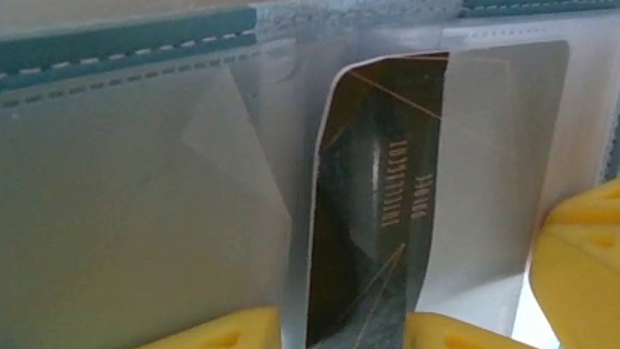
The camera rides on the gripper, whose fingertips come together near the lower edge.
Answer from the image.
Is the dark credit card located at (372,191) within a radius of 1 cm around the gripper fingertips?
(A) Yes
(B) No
B
